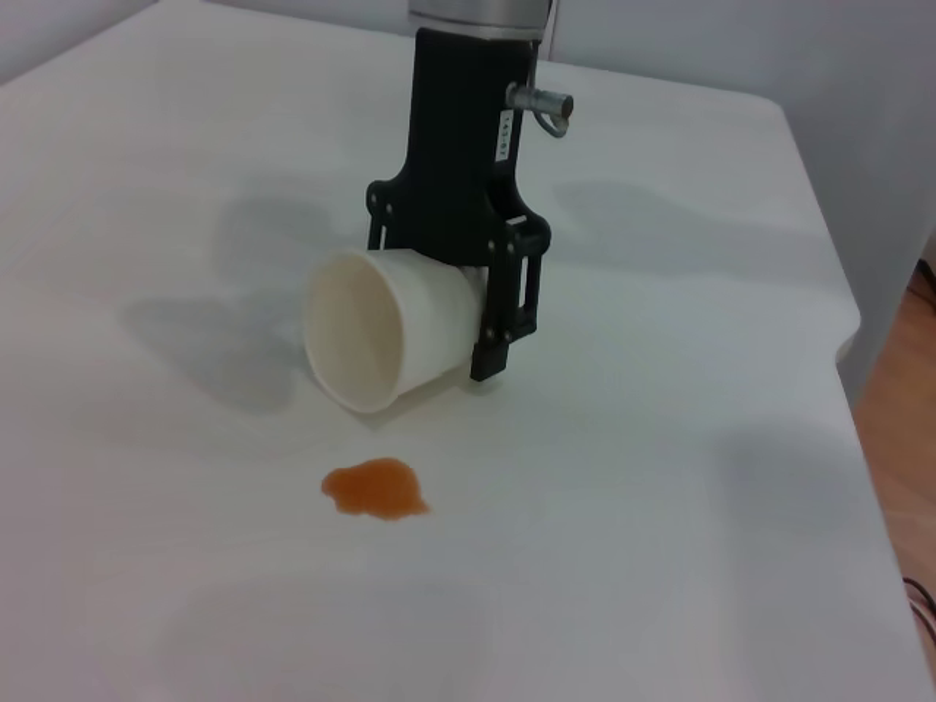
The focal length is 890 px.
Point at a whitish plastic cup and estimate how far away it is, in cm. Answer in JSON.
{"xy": [391, 315], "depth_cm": 38.5}
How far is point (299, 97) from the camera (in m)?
0.707
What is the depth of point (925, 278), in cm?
224.4
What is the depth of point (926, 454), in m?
1.653
